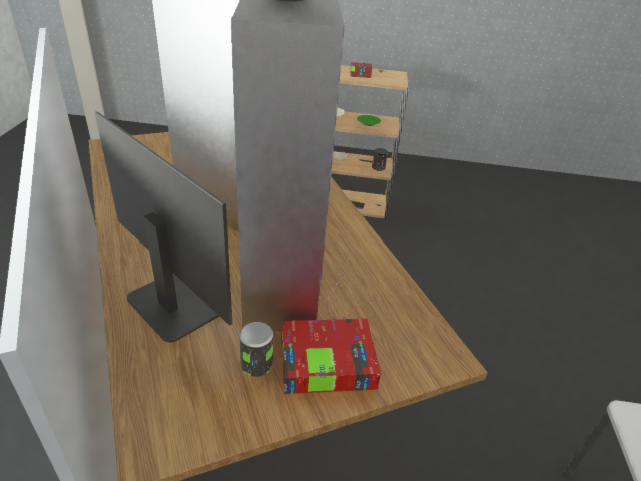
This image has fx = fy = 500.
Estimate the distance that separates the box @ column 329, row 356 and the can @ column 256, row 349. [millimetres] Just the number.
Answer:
167
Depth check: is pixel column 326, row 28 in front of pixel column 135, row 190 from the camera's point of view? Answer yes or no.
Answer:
yes
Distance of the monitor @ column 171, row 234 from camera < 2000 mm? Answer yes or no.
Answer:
yes
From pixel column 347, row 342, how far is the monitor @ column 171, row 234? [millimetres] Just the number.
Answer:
471
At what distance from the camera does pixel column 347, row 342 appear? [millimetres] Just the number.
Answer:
1163
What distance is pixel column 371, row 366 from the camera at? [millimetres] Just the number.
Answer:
1111
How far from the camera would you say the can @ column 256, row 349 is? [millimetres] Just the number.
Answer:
1077
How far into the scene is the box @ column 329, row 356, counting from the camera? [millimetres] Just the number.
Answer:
1126
